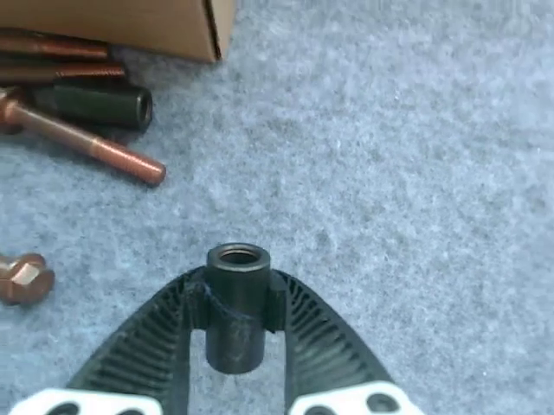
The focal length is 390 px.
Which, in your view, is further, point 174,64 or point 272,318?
point 174,64

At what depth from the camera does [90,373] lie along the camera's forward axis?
79 millimetres

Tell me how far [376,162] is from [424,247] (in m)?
0.040

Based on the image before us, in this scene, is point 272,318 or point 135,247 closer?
point 272,318

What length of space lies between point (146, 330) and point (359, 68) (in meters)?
0.139

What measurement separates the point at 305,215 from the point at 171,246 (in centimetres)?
5.6

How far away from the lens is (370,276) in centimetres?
15.6

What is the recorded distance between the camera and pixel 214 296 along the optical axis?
0.350 feet

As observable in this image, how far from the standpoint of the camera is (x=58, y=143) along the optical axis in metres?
0.168

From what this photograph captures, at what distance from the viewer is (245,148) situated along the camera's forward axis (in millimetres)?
167

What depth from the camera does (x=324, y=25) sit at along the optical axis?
179mm

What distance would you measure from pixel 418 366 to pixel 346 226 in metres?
0.059

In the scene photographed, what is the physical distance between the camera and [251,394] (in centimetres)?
14.6

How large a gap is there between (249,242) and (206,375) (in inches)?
2.07

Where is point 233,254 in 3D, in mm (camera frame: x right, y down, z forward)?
(-14, 14, 111)

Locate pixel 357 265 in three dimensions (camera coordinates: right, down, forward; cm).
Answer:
(3.0, 2.4, 15.6)

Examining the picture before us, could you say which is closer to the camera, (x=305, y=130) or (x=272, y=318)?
(x=272, y=318)

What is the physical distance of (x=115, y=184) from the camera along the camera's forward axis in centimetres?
16.4

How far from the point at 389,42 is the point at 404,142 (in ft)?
0.156

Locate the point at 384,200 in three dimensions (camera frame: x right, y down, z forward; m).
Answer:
(0.042, -0.003, 0.162)

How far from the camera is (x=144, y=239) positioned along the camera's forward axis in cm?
15.9
